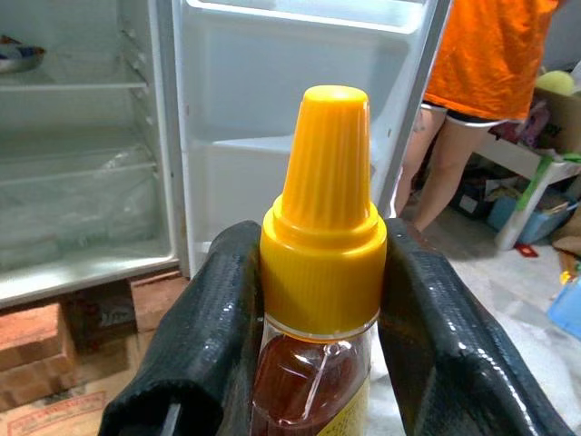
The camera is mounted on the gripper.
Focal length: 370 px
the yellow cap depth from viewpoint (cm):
7
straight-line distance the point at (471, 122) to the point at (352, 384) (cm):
116
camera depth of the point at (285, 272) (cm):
8
